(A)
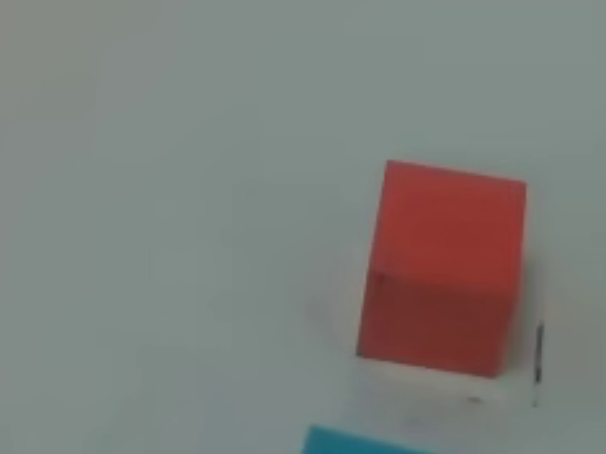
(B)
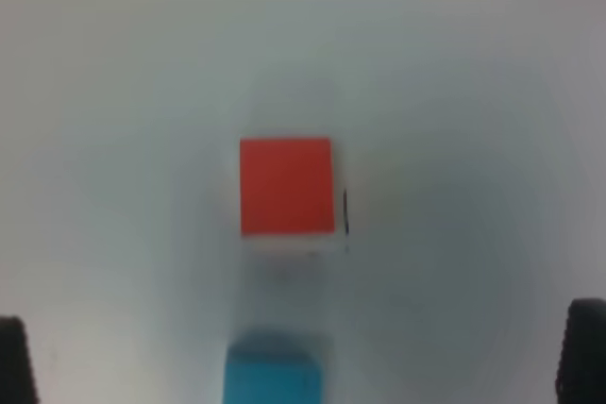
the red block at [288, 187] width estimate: 3.9 cm
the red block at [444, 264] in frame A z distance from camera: 40.7 cm
